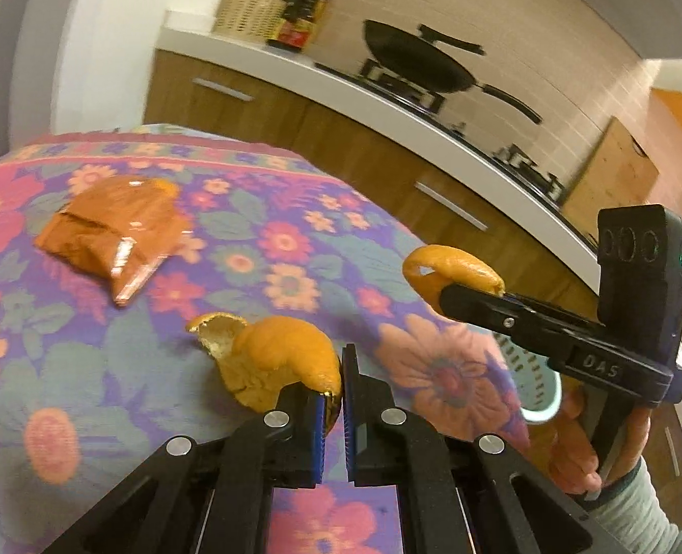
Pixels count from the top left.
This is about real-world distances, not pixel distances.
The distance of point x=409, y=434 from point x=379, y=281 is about 201mm.
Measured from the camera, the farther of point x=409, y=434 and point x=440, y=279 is point x=440, y=279.
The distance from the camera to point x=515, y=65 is 731mm.
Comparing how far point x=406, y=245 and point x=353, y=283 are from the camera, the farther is point x=406, y=245.
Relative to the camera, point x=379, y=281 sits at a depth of 268mm.
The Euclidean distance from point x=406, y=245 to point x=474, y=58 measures 882mm.
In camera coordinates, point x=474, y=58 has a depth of 766mm.
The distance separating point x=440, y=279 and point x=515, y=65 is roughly 1035mm.
